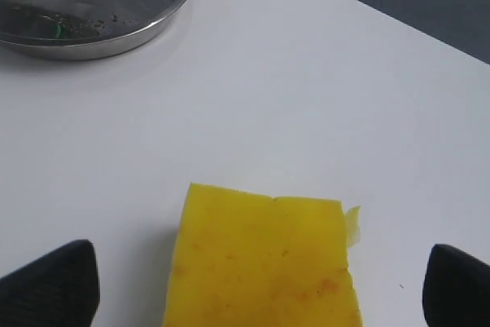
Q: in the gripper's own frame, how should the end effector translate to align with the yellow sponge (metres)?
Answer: Roughly 0.003 m right and 0.065 m down.
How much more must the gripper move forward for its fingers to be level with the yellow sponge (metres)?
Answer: 0.071 m in the pointing direction.
